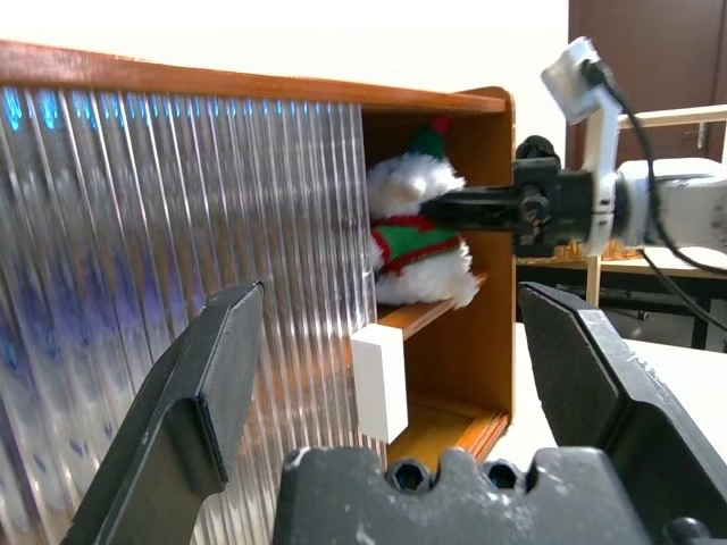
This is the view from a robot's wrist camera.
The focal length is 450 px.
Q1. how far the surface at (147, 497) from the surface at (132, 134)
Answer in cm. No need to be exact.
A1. 13 centimetres.

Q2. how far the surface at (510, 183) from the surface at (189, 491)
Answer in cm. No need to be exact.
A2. 36 centimetres.

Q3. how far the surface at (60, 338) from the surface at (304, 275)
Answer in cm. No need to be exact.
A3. 11 centimetres.

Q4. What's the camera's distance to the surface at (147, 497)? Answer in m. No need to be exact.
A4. 0.06 metres.

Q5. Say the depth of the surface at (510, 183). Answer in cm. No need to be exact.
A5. 38 centimetres.

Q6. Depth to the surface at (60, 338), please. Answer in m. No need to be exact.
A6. 0.15 metres.

